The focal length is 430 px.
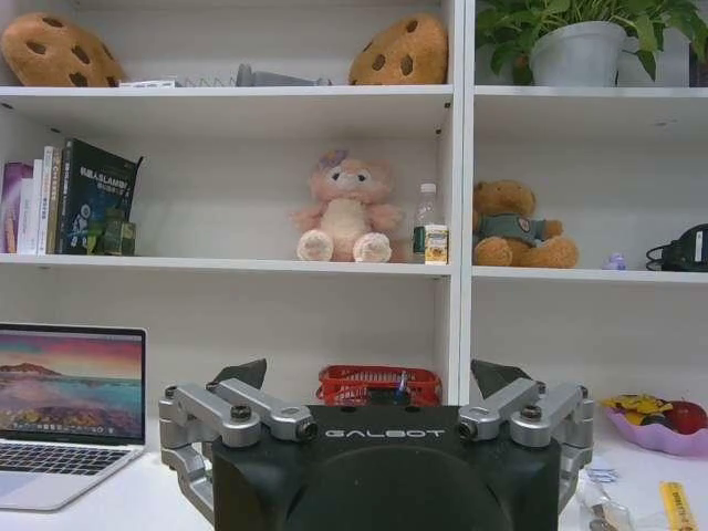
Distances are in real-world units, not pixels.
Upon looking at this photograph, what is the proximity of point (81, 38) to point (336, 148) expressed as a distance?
2.070 feet

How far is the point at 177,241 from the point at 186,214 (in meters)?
0.073

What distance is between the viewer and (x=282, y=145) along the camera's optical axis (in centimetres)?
107.5

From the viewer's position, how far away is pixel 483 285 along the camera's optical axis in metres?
1.019

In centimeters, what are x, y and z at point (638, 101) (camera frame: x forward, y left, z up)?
(81.0, -54.9, 31.8)

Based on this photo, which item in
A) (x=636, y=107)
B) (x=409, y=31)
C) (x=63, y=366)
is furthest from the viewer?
(x=409, y=31)

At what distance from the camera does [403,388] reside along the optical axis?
2.605ft

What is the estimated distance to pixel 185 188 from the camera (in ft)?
3.568

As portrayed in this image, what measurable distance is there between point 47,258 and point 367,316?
2.251ft

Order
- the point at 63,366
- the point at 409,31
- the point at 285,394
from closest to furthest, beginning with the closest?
the point at 63,366, the point at 409,31, the point at 285,394

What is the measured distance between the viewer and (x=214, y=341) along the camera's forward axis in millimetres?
1060

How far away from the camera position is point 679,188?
100.5 centimetres

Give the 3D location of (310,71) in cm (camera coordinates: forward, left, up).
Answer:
(107.4, 9.6, 49.4)

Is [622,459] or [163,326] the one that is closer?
[622,459]

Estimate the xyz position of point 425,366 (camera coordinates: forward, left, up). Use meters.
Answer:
(1.024, -0.181, -0.232)

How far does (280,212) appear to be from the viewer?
106.6 cm

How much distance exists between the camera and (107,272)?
107.4 cm

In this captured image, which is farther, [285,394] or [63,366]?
[285,394]

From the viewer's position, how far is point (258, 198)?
3.518 ft

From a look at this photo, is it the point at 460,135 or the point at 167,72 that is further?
the point at 167,72

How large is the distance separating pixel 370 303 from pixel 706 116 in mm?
796

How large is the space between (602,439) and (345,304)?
61.5 centimetres

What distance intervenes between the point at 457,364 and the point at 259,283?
1.701 feet
